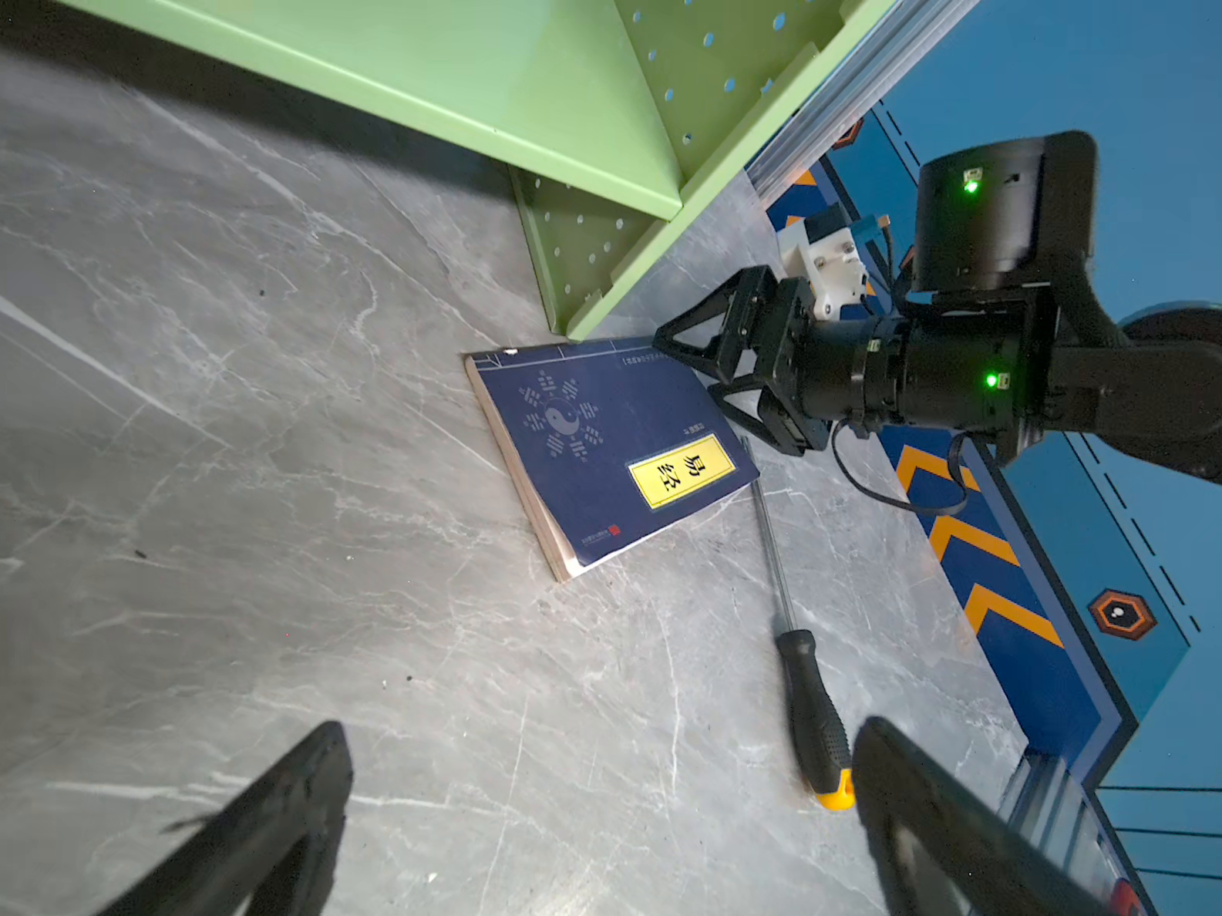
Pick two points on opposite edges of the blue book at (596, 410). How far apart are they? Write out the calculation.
Physical span ≈ 13.0 cm
Endpoints: (561, 343), (659, 529)
Span in pixels = sqrt((659 - 561)^2 + (529 - 343)^2) = 210 px
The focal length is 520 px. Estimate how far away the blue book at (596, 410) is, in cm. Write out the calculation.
Depth = focal length * physical span / span in pixels = 520 * 13.0 / 210 = 32.2 cm
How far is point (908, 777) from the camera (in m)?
0.080
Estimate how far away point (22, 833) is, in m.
0.150
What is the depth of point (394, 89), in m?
0.175
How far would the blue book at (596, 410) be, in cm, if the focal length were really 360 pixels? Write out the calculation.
Depth = focal length * physical span / span in pixels = 360 * 13.0 / 210 = 22.3 cm
